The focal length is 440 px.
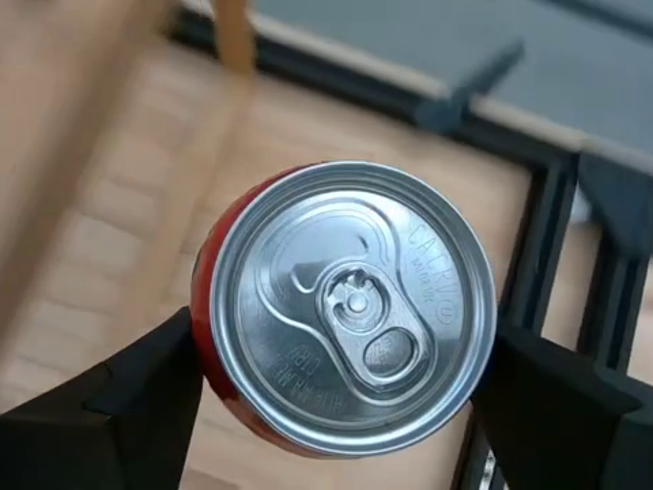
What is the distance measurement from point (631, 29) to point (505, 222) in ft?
4.694

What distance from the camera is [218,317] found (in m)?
0.078

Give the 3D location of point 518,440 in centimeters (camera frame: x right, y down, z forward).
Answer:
(3.5, 3.6, 8.3)

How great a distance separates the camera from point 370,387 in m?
0.081

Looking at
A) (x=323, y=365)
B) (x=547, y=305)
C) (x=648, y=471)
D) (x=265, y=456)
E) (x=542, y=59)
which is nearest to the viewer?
(x=648, y=471)

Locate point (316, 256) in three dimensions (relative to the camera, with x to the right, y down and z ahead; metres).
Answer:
(-0.002, 0.002, 0.084)

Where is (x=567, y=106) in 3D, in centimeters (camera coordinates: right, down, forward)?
(67.0, -38.5, 127.0)

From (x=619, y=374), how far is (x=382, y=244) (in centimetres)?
4.4

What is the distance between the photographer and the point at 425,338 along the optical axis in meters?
0.085

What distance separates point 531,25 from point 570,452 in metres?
1.500

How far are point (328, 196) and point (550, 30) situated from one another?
1.505 metres

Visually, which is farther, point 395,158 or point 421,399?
point 395,158

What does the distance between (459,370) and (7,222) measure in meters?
0.292

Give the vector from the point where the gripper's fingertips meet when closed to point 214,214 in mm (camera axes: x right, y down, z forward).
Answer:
(-76, -39, 172)

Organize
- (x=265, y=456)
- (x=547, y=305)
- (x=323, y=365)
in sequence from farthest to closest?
(x=547, y=305)
(x=265, y=456)
(x=323, y=365)

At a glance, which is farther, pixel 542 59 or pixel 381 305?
pixel 542 59

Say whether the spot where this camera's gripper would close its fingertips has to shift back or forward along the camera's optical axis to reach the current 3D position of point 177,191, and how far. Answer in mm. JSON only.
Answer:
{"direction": "forward", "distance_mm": 172}

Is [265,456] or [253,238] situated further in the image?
[265,456]

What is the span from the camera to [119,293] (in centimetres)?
26.5

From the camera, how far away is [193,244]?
277 millimetres

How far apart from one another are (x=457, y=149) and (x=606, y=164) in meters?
0.093

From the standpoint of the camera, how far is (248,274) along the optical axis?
81mm

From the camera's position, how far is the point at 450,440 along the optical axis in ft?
0.904

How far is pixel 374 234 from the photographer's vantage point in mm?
88

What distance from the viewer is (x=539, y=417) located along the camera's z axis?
0.077 meters

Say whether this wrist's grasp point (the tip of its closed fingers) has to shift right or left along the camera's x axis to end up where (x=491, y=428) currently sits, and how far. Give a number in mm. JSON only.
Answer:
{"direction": "right", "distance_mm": 31}

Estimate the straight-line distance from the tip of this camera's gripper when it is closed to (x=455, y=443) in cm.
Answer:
21.0
